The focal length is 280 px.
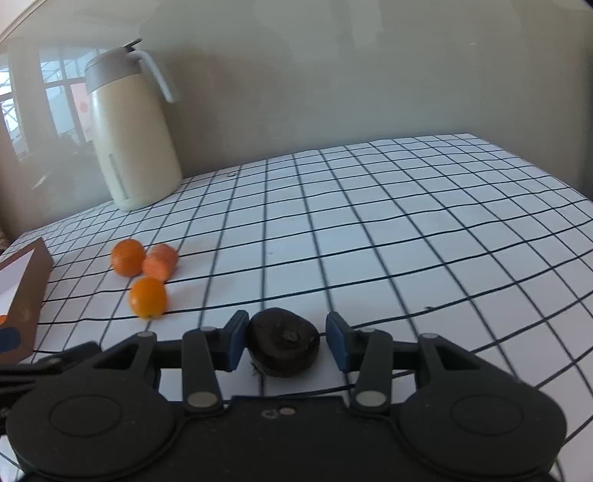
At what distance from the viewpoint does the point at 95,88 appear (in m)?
0.307

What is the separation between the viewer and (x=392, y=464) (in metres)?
0.037

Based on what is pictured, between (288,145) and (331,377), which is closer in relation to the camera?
(331,377)

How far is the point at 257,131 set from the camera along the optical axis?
0.482 metres

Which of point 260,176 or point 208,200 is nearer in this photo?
point 208,200

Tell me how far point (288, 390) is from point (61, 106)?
65.8 cm

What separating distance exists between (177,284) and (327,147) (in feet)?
1.245

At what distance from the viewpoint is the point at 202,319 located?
0.193 meters

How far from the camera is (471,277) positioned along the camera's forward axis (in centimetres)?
18.0

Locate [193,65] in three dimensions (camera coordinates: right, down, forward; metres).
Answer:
(-0.176, -0.307, 0.408)

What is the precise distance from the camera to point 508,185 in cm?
28.3

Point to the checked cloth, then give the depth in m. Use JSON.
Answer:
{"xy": [410, 239], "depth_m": 0.231}

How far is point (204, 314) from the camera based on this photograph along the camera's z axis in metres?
0.198

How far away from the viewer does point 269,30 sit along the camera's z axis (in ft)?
1.279

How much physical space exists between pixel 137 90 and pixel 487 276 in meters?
0.482

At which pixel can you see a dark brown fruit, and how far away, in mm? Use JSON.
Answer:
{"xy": [283, 342], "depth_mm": 122}

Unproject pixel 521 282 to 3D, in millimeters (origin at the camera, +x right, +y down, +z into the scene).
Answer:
(166, 29, 162)

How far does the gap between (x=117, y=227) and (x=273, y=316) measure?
14.06 inches
